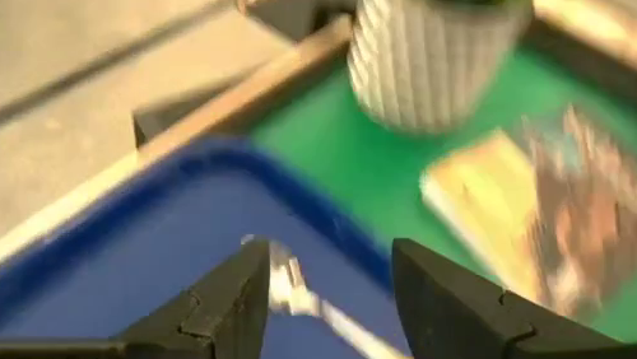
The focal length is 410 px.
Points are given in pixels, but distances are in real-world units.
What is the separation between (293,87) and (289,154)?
8.8 centimetres

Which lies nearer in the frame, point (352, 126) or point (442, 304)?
point (442, 304)

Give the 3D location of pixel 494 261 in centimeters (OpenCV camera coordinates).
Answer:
(14.4, 6.8, 34.6)

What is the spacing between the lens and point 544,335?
6.0 cm

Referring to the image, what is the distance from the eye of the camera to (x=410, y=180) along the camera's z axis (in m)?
0.394

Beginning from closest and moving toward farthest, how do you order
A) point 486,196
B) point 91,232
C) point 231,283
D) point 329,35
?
point 231,283 < point 91,232 < point 486,196 < point 329,35

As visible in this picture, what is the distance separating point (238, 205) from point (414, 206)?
157 mm

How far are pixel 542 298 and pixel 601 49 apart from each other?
0.398 meters

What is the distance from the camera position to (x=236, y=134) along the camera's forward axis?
38.9cm

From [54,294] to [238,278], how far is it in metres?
0.283

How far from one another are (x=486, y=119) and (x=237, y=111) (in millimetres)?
265

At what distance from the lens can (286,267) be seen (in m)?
0.319

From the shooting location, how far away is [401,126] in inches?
17.03

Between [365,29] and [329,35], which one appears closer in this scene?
[365,29]

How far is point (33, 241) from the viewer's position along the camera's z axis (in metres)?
0.284

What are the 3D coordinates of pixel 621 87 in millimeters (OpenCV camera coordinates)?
(362, -111, 511)

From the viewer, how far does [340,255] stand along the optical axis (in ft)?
1.101

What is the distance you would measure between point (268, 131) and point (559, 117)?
31.5 cm

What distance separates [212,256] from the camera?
1.052ft

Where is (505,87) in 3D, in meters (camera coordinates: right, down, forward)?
(0.216, -0.107, 0.491)

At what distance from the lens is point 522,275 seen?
33.9 cm

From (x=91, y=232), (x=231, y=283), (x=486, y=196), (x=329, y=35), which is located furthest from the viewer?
(x=329, y=35)
